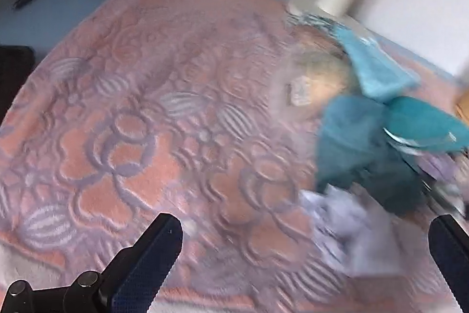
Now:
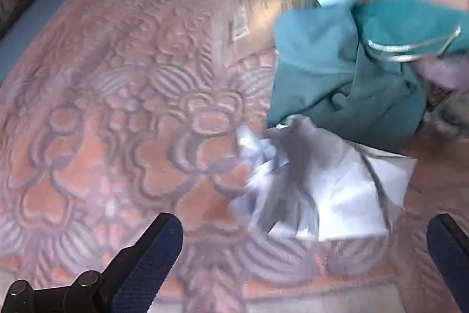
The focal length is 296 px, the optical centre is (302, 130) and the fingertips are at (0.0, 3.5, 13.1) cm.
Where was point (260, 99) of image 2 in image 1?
[307, 160]
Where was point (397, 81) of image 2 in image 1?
[406, 168]
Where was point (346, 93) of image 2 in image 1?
[370, 171]
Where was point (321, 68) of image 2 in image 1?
[353, 145]
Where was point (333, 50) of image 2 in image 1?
[366, 134]
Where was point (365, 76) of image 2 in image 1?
[385, 160]
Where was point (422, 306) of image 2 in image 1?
out of view
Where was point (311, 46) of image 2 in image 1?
[350, 127]
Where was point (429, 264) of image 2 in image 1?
[413, 302]
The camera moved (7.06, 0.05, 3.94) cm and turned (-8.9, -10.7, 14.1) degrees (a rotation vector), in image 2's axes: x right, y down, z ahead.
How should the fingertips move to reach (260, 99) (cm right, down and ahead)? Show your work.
Match in image 1: (307, 160)
Lens distortion: small
Corrected for the turn = (307, 160) rotated by (8.9, 10.7, -14.1) degrees = (364, 105)
Shift in x = 364 - 260 = 104 px
Pixels from centre = 364 - 302 = 62 px
Depth = (focal length * move right - pixels from centre * move ahead) / shift = (296 * 7.06 - 62 * 3.94) / 104 = (2089.76 - 244.28) / 104 = 1845.48 / 104 = 17.7 cm
Right of the camera = (x - centre x) * depth / focal length = (260 - 302) * 17.7 / 296 = -2.5 cm
Down from the camera = (y - centre y) * depth / focal length = (99 - 130) * 17.7 / 296 = -1.9 cm
Offset = (right, down, depth) - fingertips = (-2.5, -1.9, 17.7) - (0.0, 3.5, 13.1) = (-2.5, -5.4, 4.6) cm
If I closed now, would that point be between the fingertips? no
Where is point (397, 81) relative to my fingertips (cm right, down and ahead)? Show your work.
Match in image 1: (406, 168)
Lens distortion: small
Corrected for the turn = (406, 168) rotated by (8.9, 10.7, -14.1) degrees = (474, 87)
Shift in x = 474 - 397 = 77 px
Pixels from centre = 474 - 302 = 172 px
Depth = (focal length * move right - pixels from centre * move ahead) / shift = (296 * 7.06 - 172 * 3.94) / 77 = (2089.76 - 677.68) / 77 = 1412.08 / 77 = 18.3 cm
Right of the camera ~ 6.1 cm
Down from the camera ~ -3.2 cm
Offset = (right, down, depth) - fingertips = (6.1, -3.2, 18.3) - (0.0, 3.5, 13.1) = (6.1, -6.7, 5.2) cm
If I closed now, would that point be between the fingertips? no
